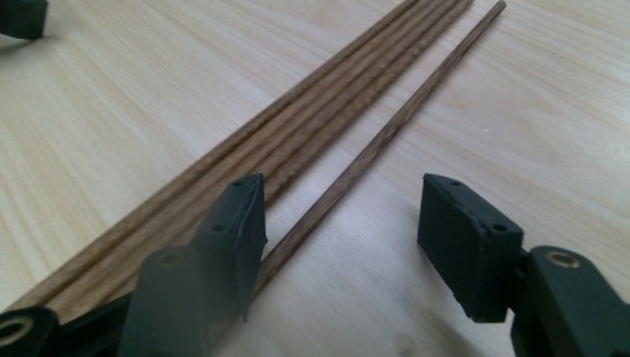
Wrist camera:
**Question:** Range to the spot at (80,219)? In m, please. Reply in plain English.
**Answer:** From the lens, the spot at (80,219) is about 0.119 metres away.

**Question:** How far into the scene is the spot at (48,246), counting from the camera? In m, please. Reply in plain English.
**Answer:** The spot at (48,246) is at a depth of 0.115 metres.

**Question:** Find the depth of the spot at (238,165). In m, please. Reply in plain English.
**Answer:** Measured from the camera, the spot at (238,165) is 0.120 metres away.

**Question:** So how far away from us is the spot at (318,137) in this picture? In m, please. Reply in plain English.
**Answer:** Measured from the camera, the spot at (318,137) is 0.124 metres away.

